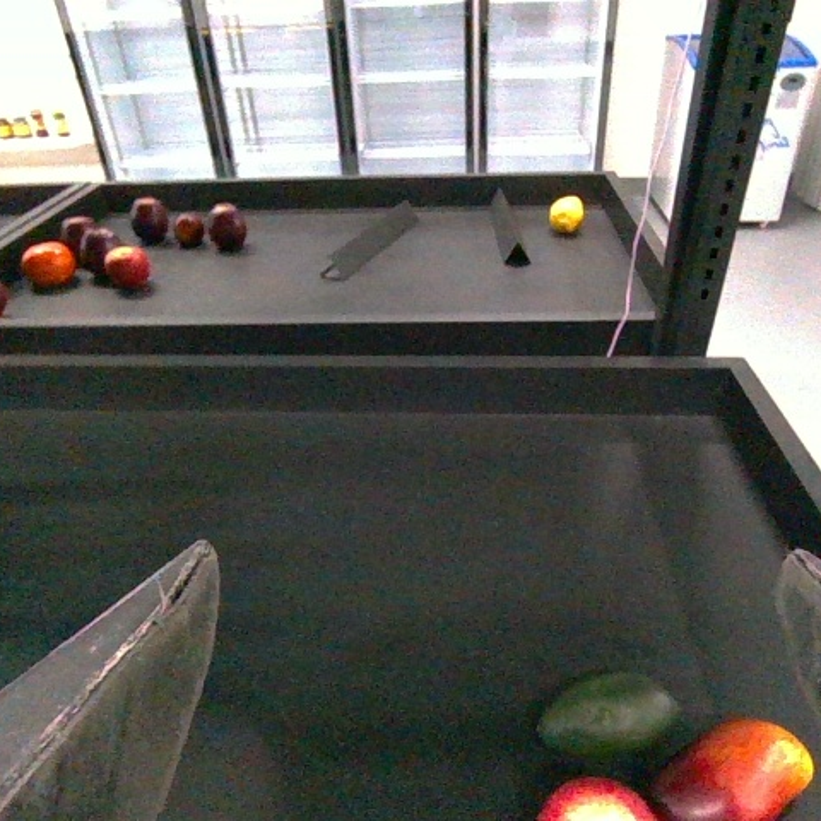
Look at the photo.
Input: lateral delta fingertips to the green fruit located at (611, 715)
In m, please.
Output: Right: 0.107 meters.
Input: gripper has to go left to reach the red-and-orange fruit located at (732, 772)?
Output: No.
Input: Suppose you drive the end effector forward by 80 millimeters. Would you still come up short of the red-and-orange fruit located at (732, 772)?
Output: Yes.
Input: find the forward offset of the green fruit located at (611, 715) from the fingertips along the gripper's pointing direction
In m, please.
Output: 0.223 meters.
